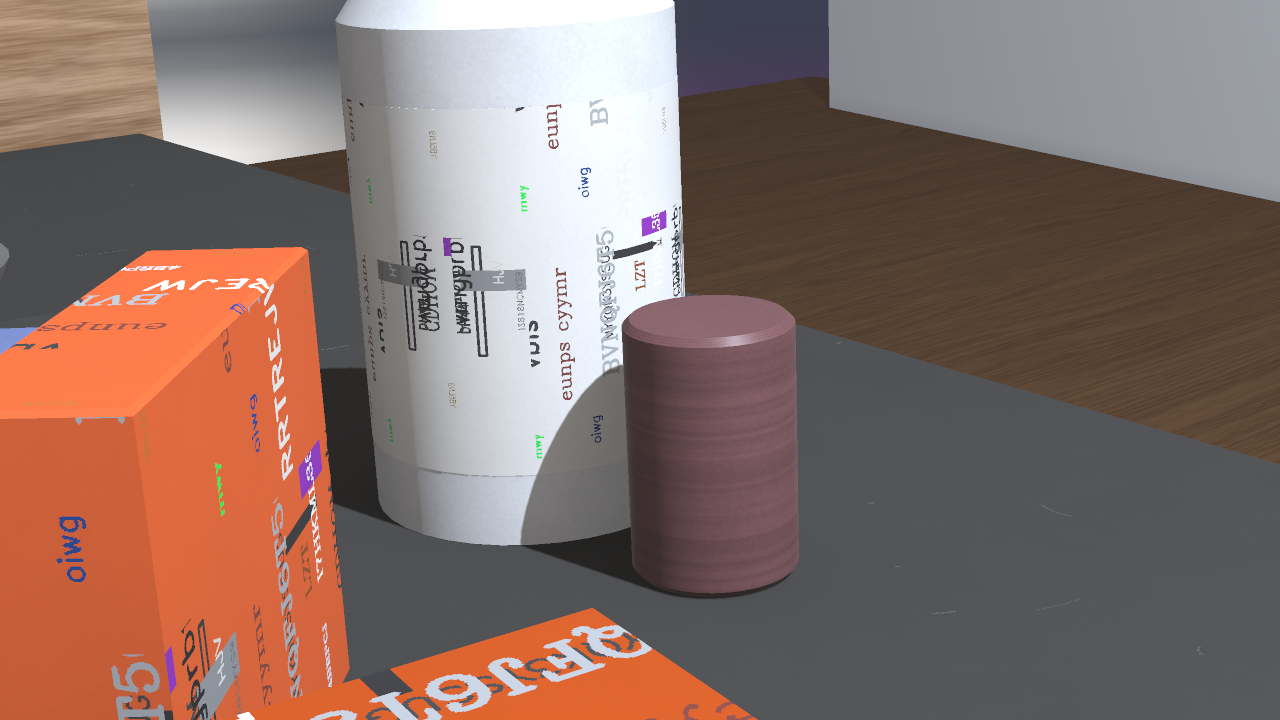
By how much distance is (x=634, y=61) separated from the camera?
1.097ft

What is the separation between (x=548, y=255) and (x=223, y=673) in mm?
126

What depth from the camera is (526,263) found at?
0.334 meters

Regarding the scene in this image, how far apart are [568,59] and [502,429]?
0.074 metres

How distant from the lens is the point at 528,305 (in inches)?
13.25

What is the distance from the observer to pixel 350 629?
1.040ft

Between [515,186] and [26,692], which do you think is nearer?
[26,692]

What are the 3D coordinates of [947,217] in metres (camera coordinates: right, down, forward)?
(0.731, -0.339, 4.135)

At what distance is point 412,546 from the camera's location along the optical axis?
35.3 centimetres

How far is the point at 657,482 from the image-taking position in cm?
32.0

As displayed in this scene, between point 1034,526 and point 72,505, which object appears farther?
point 1034,526

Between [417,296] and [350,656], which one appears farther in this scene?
[417,296]

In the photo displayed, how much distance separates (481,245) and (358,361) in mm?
155

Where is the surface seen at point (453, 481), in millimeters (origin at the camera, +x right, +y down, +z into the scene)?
(-38, 24, 350)

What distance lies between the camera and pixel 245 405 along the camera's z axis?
244mm

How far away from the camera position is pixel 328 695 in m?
0.210

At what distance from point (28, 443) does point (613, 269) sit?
15.6 centimetres
